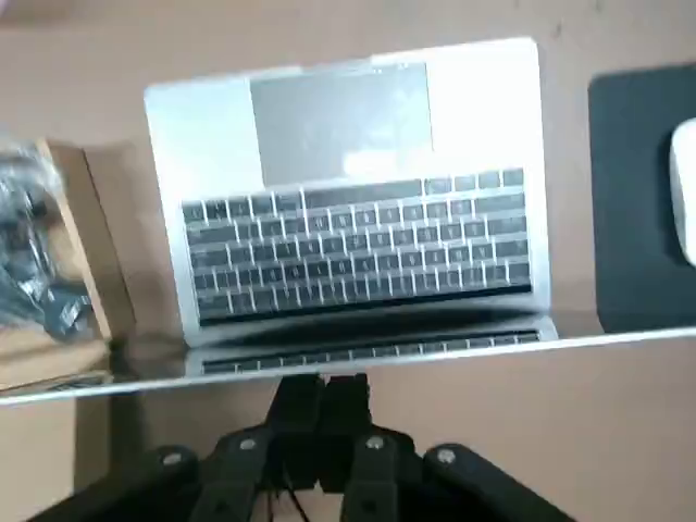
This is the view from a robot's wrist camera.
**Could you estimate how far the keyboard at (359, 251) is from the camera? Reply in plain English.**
The keyboard at (359, 251) has a depth from the camera of 340 millimetres.

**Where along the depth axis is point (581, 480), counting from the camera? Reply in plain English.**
The camera sees point (581, 480) at a depth of 368 millimetres.

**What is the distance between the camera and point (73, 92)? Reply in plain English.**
The camera is separated from point (73, 92) by 333 millimetres.

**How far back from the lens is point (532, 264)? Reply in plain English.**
The picture puts point (532, 264) at a depth of 339 millimetres.

